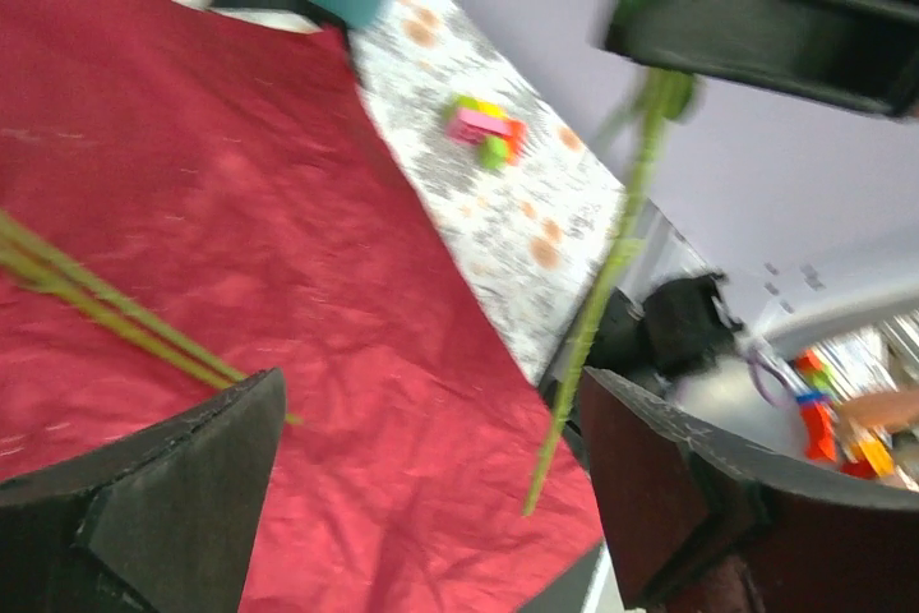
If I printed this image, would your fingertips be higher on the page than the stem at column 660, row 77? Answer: No.
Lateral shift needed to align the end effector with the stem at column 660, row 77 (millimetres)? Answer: 65 millimetres right.
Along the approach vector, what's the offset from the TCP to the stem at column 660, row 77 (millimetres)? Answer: Approx. 70 millimetres.
